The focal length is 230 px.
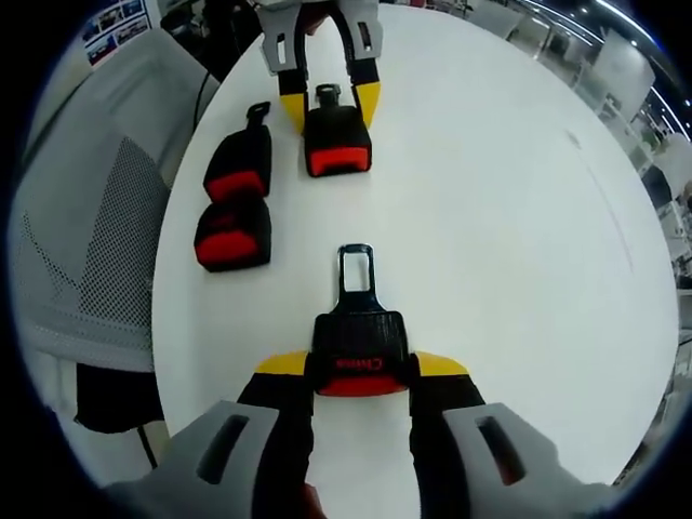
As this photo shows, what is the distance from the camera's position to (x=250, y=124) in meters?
0.195

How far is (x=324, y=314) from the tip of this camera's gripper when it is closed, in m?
0.036

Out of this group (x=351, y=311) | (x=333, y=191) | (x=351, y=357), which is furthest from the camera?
(x=333, y=191)

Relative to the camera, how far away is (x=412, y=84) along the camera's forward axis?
0.756ft

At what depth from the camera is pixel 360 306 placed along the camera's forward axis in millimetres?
133

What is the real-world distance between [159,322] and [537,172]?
1.368 ft

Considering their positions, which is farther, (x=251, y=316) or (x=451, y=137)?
(x=451, y=137)

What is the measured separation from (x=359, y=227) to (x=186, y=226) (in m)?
0.154

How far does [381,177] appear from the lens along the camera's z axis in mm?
182

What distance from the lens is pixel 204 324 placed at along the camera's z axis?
0.443ft

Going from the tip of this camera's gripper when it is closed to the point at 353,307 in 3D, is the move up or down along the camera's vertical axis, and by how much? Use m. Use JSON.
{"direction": "up", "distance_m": 0.033}

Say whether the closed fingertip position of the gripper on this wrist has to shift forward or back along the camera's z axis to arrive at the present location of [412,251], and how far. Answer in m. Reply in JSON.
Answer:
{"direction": "forward", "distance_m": 0.033}

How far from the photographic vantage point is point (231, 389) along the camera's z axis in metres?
0.120

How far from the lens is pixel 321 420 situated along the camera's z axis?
0.116m

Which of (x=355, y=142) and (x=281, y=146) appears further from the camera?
(x=281, y=146)

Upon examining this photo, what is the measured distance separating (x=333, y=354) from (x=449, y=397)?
0.207 ft

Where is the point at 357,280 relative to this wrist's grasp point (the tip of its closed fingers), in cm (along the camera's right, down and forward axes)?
(-0.1, -4.8, 1.7)

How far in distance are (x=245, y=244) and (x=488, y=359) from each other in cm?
18.0

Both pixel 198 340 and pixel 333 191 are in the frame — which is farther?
pixel 333 191

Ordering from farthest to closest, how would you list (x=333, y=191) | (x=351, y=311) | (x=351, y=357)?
(x=333, y=191), (x=351, y=311), (x=351, y=357)

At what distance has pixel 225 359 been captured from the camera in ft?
0.417

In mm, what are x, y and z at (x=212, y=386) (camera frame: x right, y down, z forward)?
(-97, 89, 119)

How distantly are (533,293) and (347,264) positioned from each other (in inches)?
6.24

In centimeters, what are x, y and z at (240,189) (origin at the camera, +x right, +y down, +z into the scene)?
(-8.2, -5.1, 14.9)

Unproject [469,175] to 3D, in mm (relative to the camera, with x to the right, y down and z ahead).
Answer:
(112, -79, 188)

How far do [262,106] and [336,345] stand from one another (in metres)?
0.258

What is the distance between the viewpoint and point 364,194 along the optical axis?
17.6cm
